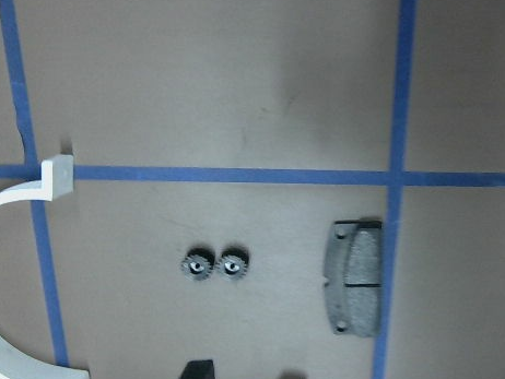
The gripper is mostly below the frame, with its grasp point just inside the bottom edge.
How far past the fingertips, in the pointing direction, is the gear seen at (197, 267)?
around 193 millimetres

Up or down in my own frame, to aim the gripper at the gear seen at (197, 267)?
down

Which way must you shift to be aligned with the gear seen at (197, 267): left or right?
left

